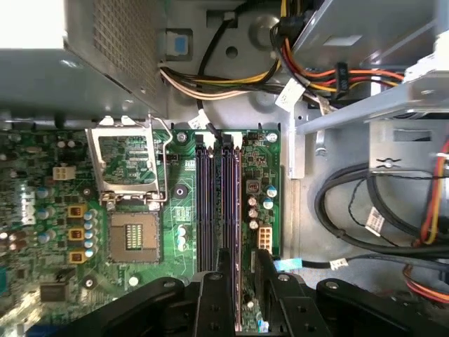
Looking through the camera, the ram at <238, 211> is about 21.0 centimetres away.
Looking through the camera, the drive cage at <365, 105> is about 11.7 centimetres away.
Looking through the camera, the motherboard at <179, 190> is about 22.3 centimetres away.
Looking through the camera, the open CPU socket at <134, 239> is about 22.4 centimetres away.
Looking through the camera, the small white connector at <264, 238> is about 21.6 centimetres away.
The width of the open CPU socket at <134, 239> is 4.0 centimetres.
